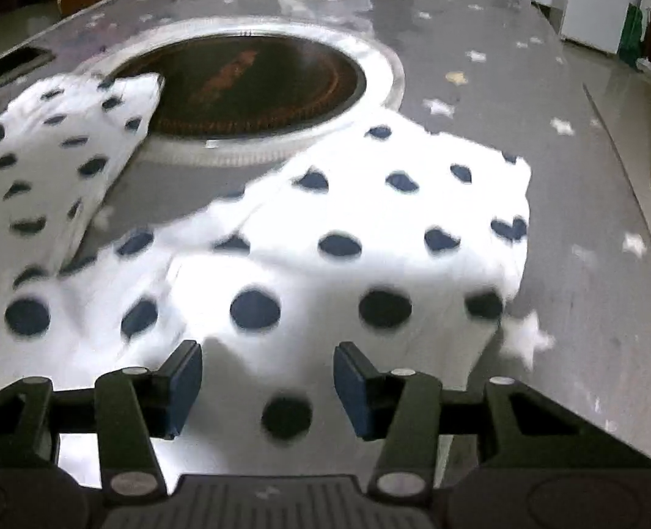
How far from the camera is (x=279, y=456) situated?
155mm

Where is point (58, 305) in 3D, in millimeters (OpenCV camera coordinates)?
(-115, 19, 173)

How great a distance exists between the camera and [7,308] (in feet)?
0.543

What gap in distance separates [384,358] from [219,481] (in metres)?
0.131

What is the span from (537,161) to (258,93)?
0.224m

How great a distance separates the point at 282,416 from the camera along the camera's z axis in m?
0.165

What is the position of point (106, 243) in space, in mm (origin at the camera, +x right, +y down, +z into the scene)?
(-114, -10, 218)

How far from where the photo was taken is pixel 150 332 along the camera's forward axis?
0.173m

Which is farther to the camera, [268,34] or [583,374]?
[268,34]

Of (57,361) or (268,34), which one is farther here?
(268,34)

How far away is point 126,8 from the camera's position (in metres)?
0.534

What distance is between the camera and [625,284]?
224 mm

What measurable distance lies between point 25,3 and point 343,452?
4.642 metres

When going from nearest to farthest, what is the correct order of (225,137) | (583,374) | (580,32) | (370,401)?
1. (370,401)
2. (583,374)
3. (225,137)
4. (580,32)

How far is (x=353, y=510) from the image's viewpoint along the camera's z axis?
53mm

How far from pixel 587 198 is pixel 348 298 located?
199 millimetres

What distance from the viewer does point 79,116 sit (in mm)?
308

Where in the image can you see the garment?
[327, 247]
